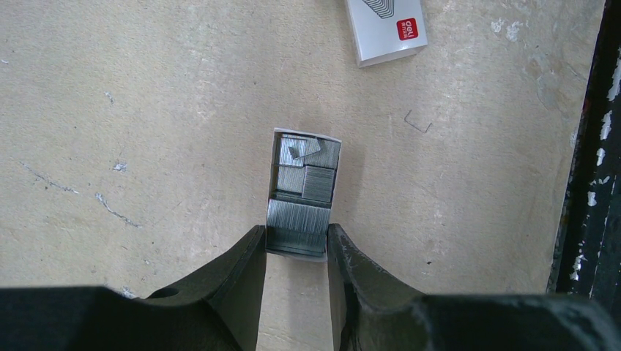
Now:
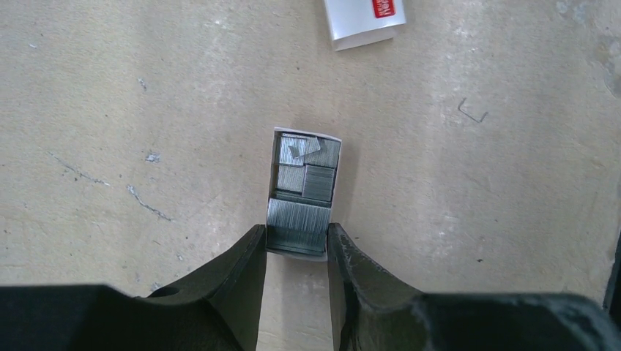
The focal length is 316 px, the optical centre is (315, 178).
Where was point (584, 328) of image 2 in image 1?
on the gripper
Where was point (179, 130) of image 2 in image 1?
[144, 141]
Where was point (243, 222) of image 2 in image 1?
[205, 228]
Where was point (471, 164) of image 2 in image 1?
[418, 172]
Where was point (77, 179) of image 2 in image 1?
[47, 187]
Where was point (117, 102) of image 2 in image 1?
[86, 114]
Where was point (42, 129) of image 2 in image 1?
[14, 140]
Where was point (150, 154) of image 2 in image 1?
[117, 164]
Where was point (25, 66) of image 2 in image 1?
out of view
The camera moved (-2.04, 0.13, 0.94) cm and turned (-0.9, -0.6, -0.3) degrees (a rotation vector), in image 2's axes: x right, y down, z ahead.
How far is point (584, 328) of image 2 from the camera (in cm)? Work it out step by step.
Same point in image 1: it moves with the camera, so can't triangulate
Depth by eye ≈ 3.1 cm
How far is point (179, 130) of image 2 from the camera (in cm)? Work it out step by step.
Same point in image 1: (144, 141)
Lens distortion: small
Corrected for the turn = (144, 141) rotated by (0.9, 0.6, 0.3) degrees = (148, 135)
Parallax in x = 148 - 179 = -31 px
Pixels from centre = 148 - 315 = -167 px
Depth = (focal length * move right - pixels from centre * move ahead) / parallax = (316 * (-2.04) - (-167) * 0.94) / (-31) = (-644.64 - (-156.98)) / (-31) = -487.66 / (-31) = 15.7 cm
